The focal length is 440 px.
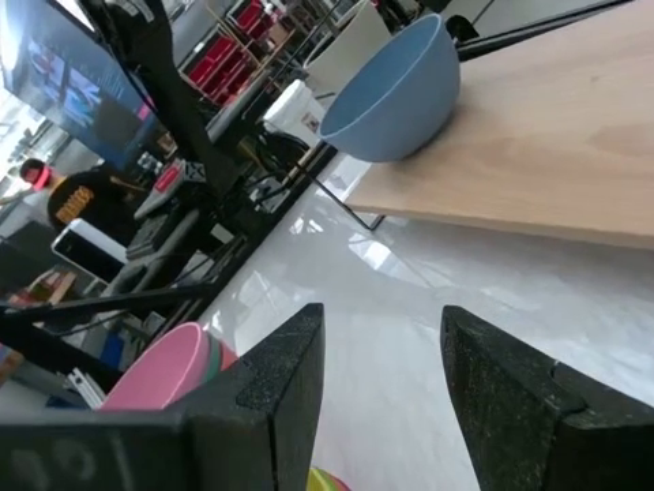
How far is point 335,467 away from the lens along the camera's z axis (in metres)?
0.309

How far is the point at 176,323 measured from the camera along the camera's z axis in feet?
2.631

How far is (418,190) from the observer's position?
367 millimetres

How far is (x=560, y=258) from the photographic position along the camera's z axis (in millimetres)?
272

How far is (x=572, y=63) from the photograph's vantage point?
31.5cm

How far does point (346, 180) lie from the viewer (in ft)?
2.135

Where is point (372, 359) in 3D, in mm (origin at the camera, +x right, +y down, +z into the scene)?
(37, 91, 353)

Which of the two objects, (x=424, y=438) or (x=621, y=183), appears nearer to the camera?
(x=621, y=183)

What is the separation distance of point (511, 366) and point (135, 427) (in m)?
0.057

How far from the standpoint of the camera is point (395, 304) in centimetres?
37.5

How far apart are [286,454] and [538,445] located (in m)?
0.037

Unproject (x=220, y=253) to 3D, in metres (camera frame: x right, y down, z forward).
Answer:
(-0.209, 0.015, 0.873)

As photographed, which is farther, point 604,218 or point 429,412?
point 429,412

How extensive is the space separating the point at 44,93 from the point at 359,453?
145.1cm

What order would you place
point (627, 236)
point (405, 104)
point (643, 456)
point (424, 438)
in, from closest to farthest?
point (643, 456)
point (627, 236)
point (424, 438)
point (405, 104)

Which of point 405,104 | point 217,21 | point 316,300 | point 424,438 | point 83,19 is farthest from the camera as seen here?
point 217,21

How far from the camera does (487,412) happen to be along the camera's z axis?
7.6 centimetres

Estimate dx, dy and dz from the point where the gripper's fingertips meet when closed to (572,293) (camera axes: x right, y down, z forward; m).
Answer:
(0.128, 0.009, 0.141)

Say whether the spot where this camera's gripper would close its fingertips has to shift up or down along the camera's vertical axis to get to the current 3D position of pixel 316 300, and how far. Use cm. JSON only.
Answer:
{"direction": "down", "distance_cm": 4.2}

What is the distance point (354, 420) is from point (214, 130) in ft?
3.456

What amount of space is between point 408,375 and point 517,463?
0.831 feet

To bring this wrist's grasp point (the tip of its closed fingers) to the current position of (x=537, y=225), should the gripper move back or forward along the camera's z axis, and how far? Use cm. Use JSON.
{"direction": "forward", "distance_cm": 13.2}

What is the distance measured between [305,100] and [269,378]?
358.9cm

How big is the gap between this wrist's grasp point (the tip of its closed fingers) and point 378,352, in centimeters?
25.5

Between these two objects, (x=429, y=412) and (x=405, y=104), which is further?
(x=405, y=104)

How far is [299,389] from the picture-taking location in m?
0.075

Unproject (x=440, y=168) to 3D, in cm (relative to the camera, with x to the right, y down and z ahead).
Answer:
(9.5, -6.4, 36.3)
